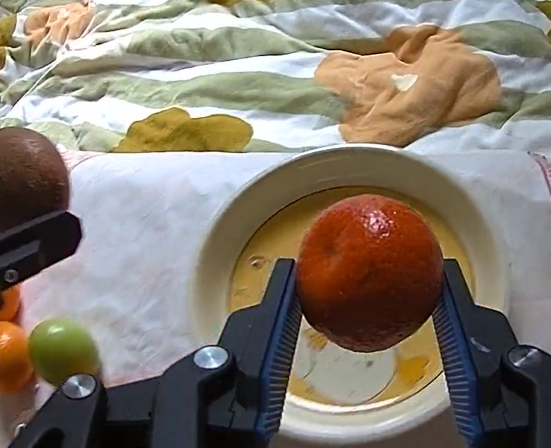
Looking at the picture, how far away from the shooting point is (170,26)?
0.83 m

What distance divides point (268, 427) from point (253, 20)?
818 millimetres

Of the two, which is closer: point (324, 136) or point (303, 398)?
point (303, 398)

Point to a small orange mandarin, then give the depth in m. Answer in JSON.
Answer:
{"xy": [369, 281], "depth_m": 0.095}

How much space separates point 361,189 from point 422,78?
0.36m

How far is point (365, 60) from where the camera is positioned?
0.66 metres

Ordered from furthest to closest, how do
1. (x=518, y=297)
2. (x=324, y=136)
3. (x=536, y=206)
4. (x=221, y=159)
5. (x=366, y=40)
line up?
(x=366, y=40)
(x=324, y=136)
(x=221, y=159)
(x=536, y=206)
(x=518, y=297)

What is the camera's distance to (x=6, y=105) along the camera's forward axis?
0.94m

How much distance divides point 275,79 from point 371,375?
52.3 centimetres

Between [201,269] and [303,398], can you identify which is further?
[201,269]

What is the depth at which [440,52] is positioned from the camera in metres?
0.60

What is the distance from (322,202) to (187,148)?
0.40m

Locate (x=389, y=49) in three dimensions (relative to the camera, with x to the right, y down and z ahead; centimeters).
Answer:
(17.9, -27.9, 66.4)

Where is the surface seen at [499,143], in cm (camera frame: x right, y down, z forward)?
(28.5, -9.9, 51.4)

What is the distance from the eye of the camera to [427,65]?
59.7 centimetres

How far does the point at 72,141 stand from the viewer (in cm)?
77.8

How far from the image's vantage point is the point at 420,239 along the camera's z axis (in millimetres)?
97

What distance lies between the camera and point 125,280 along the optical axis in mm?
345

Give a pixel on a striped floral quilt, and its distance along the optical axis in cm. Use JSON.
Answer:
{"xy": [291, 41], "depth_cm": 72.8}
